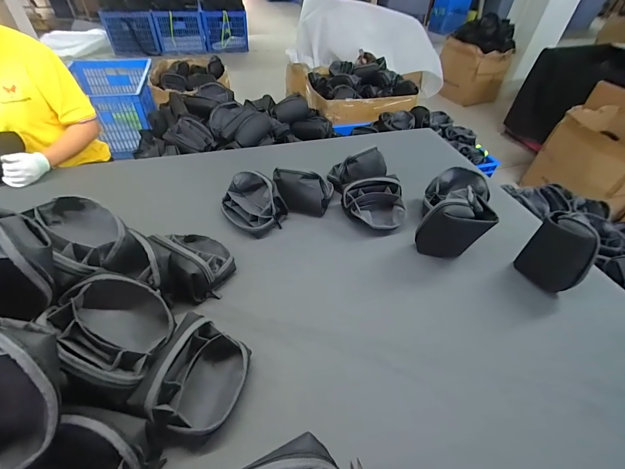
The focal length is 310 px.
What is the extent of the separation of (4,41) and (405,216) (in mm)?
1309

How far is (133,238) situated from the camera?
57.2 centimetres

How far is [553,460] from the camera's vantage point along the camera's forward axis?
0.63 m

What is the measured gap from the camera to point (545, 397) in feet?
2.15

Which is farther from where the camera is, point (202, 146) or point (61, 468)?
point (202, 146)

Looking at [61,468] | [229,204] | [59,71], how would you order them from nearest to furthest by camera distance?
1. [61,468]
2. [229,204]
3. [59,71]

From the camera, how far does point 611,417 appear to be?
0.60 meters

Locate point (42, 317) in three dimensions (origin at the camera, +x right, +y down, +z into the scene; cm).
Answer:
(-36.5, 11.3, 41.8)

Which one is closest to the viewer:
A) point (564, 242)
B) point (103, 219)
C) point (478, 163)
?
point (103, 219)

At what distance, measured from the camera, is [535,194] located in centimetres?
134.0

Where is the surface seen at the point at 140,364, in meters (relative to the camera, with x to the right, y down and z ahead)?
(-0.265, 0.199, 0.474)

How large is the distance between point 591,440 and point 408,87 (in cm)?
238.9

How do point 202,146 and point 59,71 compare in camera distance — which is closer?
point 59,71

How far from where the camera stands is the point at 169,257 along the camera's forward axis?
1.965 ft

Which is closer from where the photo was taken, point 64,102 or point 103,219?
point 103,219

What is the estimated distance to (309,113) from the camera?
64.12 inches

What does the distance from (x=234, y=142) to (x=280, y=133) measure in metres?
0.29

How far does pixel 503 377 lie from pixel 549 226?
0.36m

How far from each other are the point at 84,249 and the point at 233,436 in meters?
0.40

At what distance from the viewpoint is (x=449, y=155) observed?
4.294 ft

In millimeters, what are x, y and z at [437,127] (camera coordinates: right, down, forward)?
(804, -685, 1977)

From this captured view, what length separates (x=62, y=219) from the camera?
1.932 feet

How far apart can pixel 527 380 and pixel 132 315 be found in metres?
0.82
